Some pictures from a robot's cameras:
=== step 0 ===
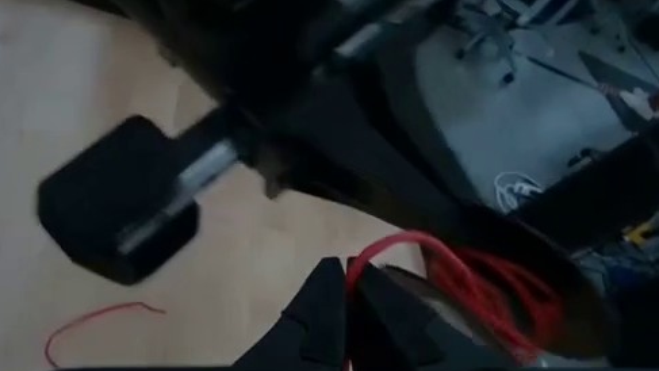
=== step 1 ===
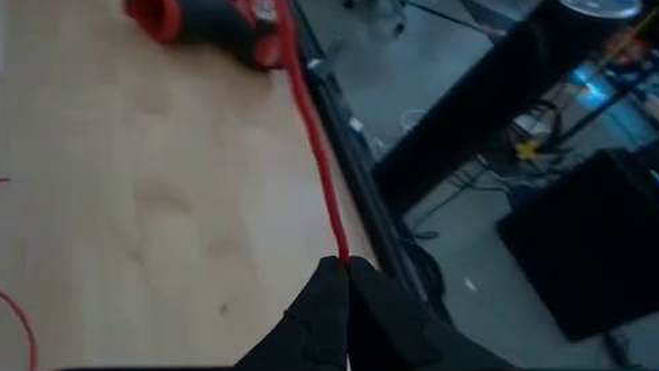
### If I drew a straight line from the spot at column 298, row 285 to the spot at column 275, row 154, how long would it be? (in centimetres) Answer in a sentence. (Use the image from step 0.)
Measured point to point, the spot at column 298, row 285 and the spot at column 275, row 154 are 29.9 cm apart.

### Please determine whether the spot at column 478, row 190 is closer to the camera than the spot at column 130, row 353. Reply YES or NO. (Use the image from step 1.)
NO

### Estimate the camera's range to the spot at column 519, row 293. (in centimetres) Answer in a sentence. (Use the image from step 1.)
Looking through the camera, the spot at column 519, row 293 is about 190.4 cm away.

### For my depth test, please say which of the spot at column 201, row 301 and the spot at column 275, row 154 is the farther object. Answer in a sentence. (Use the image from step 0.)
Of the spot at column 201, row 301 and the spot at column 275, row 154, the more distant from the viewpoint is the spot at column 201, row 301.

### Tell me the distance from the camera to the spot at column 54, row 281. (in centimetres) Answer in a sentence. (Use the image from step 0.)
The spot at column 54, row 281 has a depth from the camera of 31.8 cm.

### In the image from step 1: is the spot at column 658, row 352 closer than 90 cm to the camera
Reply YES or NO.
NO

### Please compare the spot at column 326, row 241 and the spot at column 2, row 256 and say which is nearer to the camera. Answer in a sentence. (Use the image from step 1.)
Of the spot at column 326, row 241 and the spot at column 2, row 256, the shallower in depth is the spot at column 2, row 256.

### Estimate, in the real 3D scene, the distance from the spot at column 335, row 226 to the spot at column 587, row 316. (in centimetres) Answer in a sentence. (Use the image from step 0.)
The straight-line distance between the spot at column 335, row 226 and the spot at column 587, row 316 is 36.0 cm.

